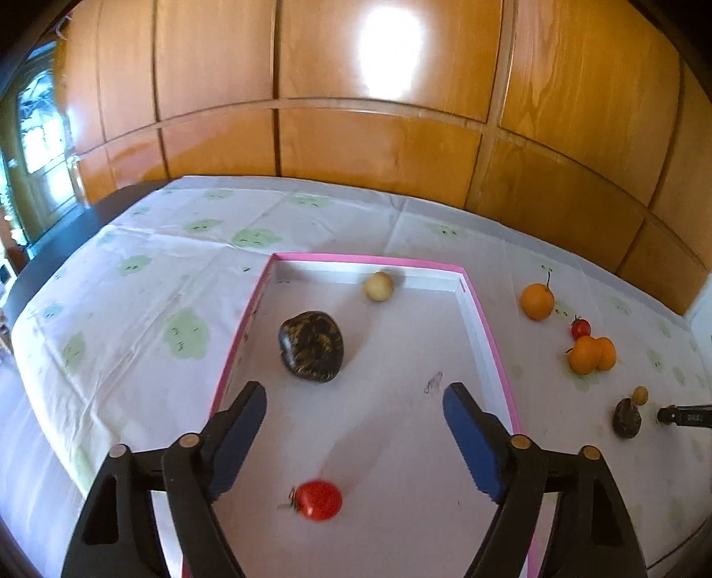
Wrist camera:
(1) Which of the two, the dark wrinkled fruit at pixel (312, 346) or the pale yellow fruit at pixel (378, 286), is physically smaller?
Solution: pale yellow fruit
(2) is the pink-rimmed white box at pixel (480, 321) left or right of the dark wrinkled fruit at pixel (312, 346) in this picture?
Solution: right
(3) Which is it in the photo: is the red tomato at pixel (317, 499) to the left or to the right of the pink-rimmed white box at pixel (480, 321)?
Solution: left
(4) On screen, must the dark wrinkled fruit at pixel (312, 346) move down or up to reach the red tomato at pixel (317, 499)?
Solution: down
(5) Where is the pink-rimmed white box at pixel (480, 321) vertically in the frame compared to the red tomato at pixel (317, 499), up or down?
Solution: up
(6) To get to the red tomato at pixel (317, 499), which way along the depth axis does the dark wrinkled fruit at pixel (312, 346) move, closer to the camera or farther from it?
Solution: closer
